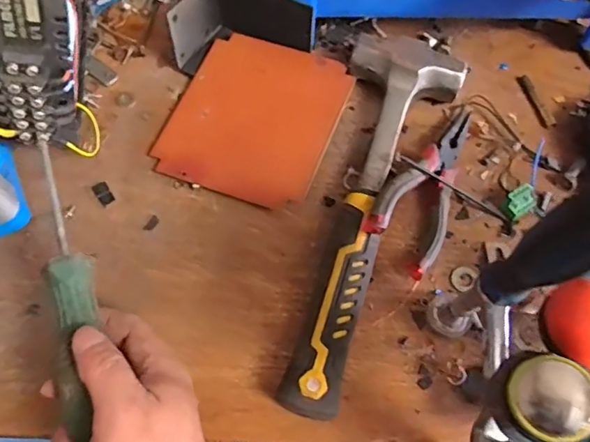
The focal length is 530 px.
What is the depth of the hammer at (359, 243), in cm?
37.8
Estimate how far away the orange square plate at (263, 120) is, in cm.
42.4
